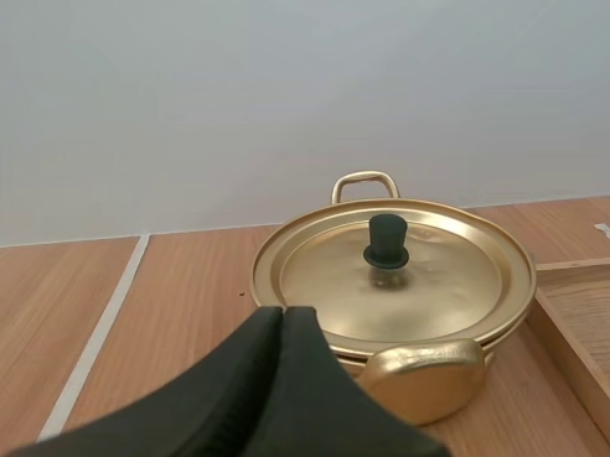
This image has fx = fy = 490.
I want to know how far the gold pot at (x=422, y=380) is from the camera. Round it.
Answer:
21 centimeters
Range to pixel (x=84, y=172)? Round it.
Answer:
47 centimeters
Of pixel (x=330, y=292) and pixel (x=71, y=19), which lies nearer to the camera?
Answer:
Pixel (x=330, y=292)
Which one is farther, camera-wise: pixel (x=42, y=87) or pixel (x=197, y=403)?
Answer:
Pixel (x=42, y=87)
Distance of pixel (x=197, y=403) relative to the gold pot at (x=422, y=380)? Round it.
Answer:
16 centimeters
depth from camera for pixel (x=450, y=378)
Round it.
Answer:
22 centimeters
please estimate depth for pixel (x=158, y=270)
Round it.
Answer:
45 centimeters
